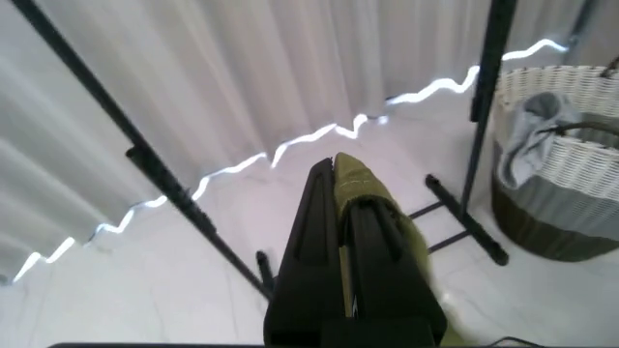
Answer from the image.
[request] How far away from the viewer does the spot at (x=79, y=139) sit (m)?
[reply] approximately 1.219 m
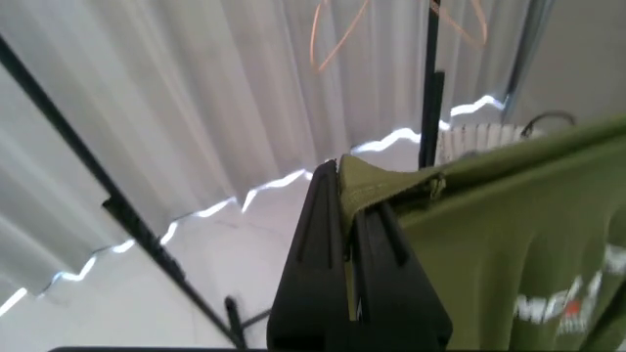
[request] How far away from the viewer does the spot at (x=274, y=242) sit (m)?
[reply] approximately 1.388 m
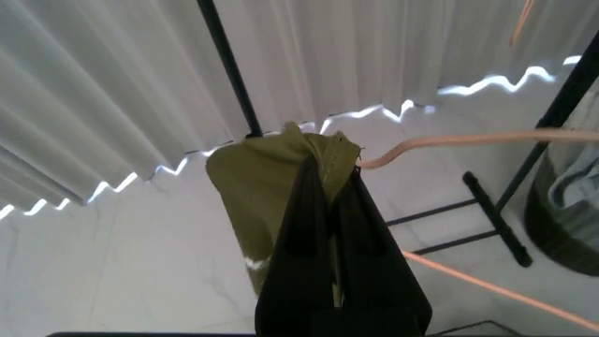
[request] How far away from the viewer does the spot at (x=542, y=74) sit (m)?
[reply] approximately 1.530 m
